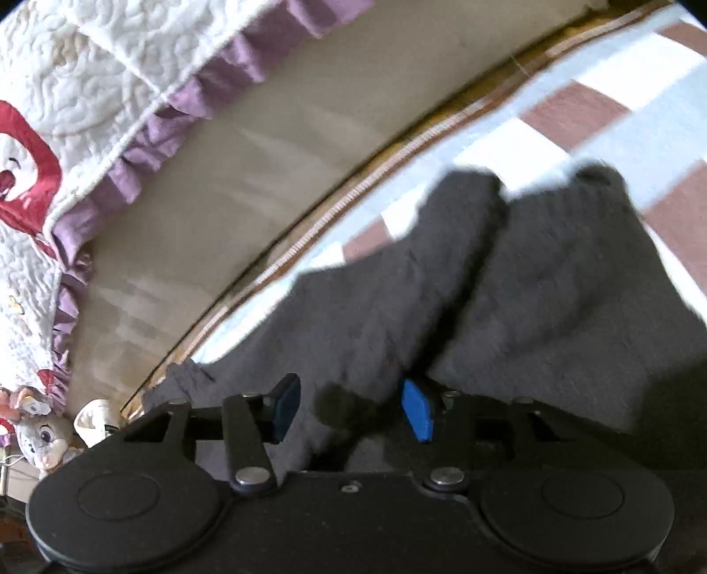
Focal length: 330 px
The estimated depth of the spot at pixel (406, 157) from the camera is 26.2cm.
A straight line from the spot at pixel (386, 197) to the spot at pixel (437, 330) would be 14.5cm long.
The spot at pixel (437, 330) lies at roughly 14.9cm from the camera.
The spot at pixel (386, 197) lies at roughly 25.4cm from the camera.
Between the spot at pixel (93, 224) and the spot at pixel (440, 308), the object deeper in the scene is the spot at pixel (93, 224).
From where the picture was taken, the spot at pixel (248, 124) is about 26.7cm away.
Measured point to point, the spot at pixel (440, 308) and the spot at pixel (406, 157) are 17.7cm apart.
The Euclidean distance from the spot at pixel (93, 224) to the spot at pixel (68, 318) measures 20.5cm.
